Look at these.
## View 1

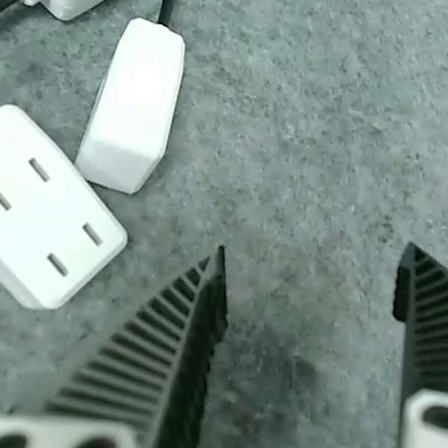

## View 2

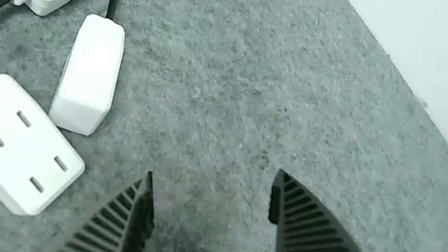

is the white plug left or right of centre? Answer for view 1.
left
